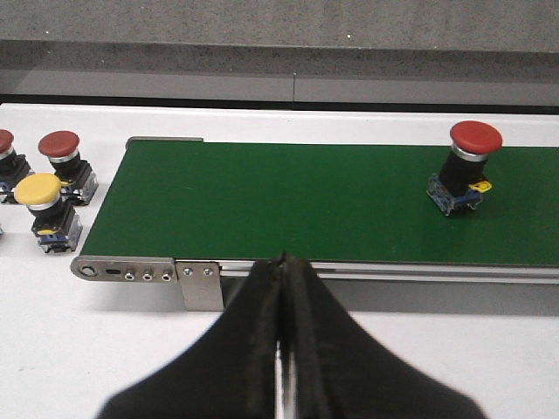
If the image were rotated 180 degrees, which side of the green conveyor belt near (185, 200) would the yellow button near (37, 189) be on, right or left? Format: JSON

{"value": "right"}

One person says the yellow button near (37, 189) is left of the green conveyor belt near (185, 200) in the camera view; another says right. Which word did the correct person use: left or right? Format: JSON

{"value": "left"}

